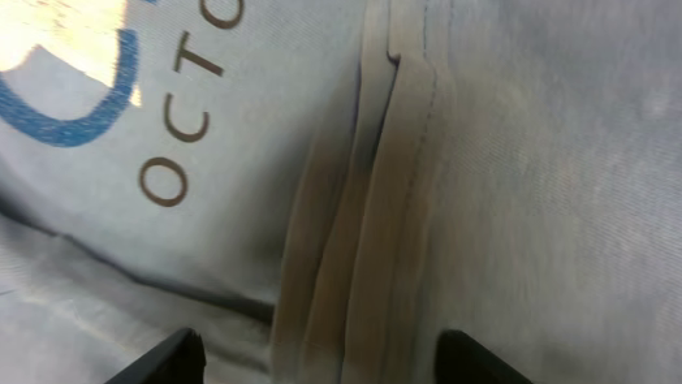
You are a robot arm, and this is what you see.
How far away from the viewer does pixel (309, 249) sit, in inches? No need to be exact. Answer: About 4in
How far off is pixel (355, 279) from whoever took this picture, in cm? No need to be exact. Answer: About 11cm
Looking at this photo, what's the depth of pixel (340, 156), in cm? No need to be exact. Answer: About 11cm
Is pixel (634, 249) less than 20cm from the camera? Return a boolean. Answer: True
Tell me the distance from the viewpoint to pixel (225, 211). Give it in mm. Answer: About 118mm
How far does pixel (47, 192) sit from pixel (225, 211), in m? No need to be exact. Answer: About 0.06m
